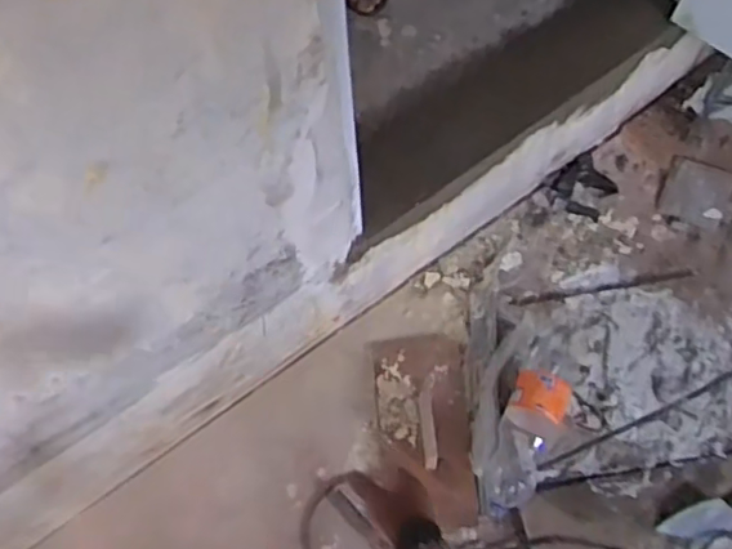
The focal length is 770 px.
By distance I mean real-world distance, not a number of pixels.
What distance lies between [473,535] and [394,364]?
377 millimetres

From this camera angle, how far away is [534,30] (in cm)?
155.9

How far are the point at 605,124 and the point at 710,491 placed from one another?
2.739 ft

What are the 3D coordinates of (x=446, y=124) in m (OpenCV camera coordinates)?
(0.157, -0.293, 1.511)

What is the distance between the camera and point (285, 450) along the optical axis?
159.9 cm

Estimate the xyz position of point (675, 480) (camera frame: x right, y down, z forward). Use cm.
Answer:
(68.0, 45.1, 172.5)

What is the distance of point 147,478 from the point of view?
1.54 metres

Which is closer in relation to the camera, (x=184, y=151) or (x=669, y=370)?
(x=184, y=151)

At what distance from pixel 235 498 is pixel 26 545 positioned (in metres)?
0.40

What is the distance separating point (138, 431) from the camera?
4.597ft

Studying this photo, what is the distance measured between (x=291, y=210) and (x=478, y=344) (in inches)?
27.21

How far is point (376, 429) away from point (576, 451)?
1.429ft

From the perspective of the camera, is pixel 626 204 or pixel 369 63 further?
pixel 626 204

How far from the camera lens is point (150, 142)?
0.80m

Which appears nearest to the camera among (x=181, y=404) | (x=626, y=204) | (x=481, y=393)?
(x=181, y=404)

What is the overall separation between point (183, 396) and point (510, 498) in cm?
66.5

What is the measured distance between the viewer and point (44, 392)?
1.07 metres

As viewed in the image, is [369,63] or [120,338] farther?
[369,63]

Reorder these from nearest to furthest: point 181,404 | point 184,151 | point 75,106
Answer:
point 75,106 < point 184,151 < point 181,404

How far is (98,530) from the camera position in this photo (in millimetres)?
1522

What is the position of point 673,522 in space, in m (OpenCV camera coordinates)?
(0.663, 0.535, 1.695)

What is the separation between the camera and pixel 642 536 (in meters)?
1.69

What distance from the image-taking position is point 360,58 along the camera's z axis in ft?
5.06
